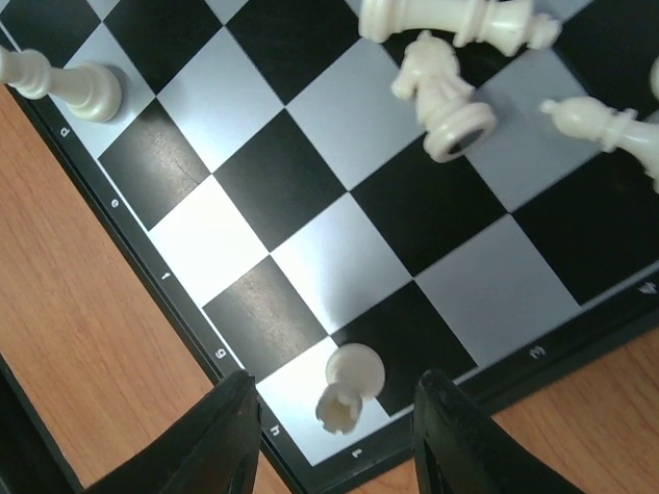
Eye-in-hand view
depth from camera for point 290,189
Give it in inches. The camera is separated from point 290,189 by 4.9 in.
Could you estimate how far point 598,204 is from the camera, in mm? Looking through the camera, point 598,204 is about 104 mm away.
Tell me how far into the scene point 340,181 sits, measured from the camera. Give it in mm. Looking through the camera, point 340,181 is about 119 mm away.
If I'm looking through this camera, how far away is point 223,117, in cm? From the lens, point 223,117 is about 12.6 cm away.
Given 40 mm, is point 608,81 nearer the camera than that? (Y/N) N
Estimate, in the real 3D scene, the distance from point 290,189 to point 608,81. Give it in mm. The Euclidean distance from point 290,189 to point 608,81 measures 87 mm.
